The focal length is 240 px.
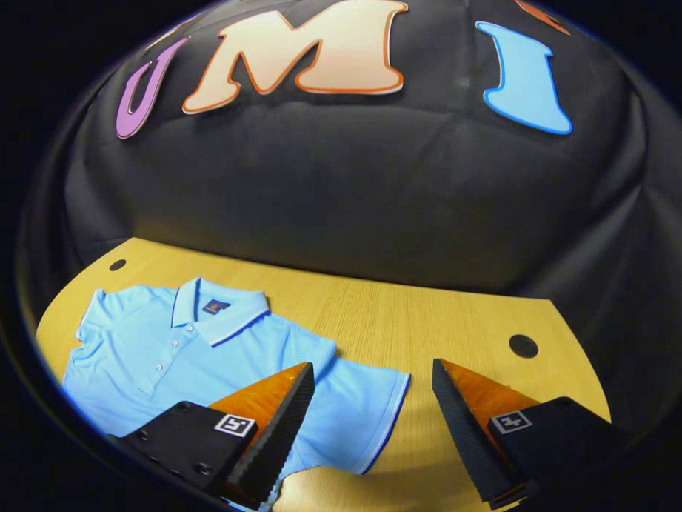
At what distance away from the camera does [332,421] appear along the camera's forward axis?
184 millimetres

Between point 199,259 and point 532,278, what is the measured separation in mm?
709

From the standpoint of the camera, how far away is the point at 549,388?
0.171 metres

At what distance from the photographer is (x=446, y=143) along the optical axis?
26.7 cm

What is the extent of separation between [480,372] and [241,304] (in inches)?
13.95

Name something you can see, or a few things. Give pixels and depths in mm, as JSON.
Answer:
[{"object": "black cloth wall", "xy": [375, 195], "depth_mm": 331}, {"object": "light blue polo shirt", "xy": [197, 352], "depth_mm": 247}, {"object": "wooden table", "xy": [419, 315], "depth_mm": 338}]

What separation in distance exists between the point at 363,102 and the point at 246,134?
0.184 m

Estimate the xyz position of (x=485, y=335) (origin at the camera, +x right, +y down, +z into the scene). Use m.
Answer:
(0.212, 0.136, 0.287)

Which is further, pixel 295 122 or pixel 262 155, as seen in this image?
pixel 262 155

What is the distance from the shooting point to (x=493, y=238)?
1.074ft

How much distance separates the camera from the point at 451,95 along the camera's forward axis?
22.8 centimetres

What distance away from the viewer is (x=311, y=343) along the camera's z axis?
282 mm

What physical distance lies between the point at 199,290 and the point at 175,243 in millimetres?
212

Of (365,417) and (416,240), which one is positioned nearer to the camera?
(365,417)

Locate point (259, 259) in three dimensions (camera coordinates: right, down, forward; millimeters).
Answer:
(-161, 7, 445)

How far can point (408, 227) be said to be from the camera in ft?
1.144

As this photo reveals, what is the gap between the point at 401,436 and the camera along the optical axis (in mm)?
166

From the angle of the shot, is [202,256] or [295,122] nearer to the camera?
[295,122]
